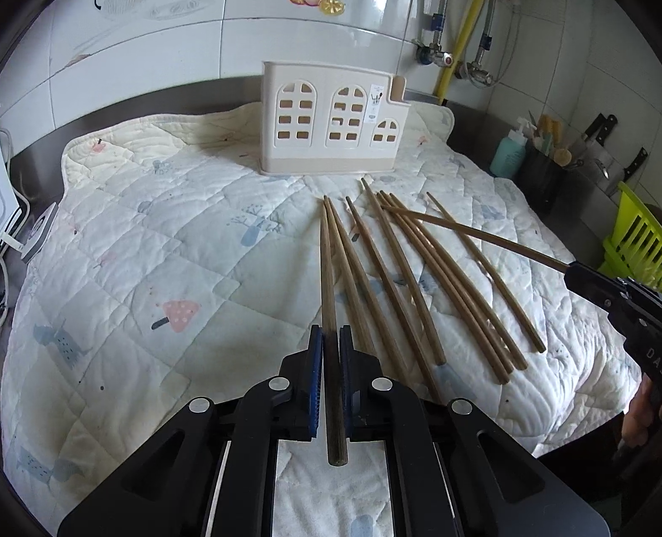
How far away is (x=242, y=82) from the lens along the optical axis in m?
0.307

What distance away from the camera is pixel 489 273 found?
22.7cm

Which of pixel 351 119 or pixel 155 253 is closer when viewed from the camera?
pixel 155 253

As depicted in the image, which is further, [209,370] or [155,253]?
[155,253]

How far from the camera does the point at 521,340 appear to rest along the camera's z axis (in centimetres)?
17.6

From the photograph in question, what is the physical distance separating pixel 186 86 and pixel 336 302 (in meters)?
0.384

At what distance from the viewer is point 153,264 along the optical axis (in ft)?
0.595

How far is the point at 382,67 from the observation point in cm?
37.9

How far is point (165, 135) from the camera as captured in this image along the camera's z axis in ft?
0.995

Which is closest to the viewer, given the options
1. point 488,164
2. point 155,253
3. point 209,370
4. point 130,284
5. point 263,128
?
point 209,370

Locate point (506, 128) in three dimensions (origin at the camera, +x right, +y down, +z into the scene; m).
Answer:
(0.450, -0.361, 0.481)

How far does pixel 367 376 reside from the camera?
3.36 inches

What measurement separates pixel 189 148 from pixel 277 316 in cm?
33.4

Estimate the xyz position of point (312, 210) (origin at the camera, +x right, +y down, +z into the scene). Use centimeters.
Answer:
(-1.8, -5.8, 25.7)

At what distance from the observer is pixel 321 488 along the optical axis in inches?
3.91

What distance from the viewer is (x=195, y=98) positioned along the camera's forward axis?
29.3cm

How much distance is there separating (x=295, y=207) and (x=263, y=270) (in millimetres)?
90

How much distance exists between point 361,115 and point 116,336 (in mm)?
331

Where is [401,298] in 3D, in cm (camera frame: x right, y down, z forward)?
(5.4, 2.3, 19.5)

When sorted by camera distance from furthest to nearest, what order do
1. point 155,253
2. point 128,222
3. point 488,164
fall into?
point 488,164
point 128,222
point 155,253

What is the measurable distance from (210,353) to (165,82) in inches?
16.20

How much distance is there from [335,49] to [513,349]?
49.7 cm

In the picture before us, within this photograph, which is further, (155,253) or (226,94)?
(226,94)
